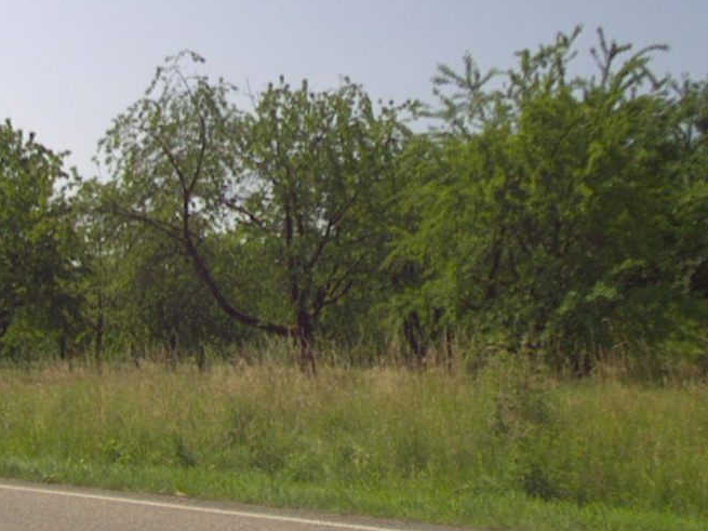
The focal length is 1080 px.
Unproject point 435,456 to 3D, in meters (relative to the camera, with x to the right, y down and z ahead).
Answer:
(0.83, 1.99, 11.65)

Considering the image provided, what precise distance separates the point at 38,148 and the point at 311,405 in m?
19.1

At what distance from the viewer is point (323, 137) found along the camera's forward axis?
29.2 m

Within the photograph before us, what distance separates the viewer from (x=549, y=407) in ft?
39.5

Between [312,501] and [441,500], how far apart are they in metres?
1.14

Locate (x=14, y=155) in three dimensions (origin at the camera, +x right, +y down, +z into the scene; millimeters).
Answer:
(-9689, -3106, 29908)

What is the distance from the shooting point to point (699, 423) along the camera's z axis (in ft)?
38.2

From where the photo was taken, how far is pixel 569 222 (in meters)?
19.9

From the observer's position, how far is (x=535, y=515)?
8.93 m

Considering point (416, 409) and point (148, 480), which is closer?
point (148, 480)

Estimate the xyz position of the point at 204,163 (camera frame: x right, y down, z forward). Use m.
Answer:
(-3.95, -2.61, 28.31)

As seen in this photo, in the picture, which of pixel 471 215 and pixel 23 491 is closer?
pixel 23 491

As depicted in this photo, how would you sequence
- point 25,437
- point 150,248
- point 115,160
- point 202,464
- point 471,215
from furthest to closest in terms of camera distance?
point 150,248 → point 115,160 → point 471,215 → point 25,437 → point 202,464

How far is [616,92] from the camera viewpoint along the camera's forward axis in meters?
23.1

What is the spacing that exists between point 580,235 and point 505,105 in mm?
3033

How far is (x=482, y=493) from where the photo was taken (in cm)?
1085

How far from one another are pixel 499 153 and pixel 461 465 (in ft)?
33.0

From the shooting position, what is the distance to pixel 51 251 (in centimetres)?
2960

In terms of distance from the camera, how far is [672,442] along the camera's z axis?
1126 cm

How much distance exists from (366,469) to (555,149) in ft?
36.0

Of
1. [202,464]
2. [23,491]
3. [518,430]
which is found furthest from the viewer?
[202,464]

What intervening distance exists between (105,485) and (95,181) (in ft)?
66.0

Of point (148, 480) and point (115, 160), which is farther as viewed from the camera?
point (115, 160)
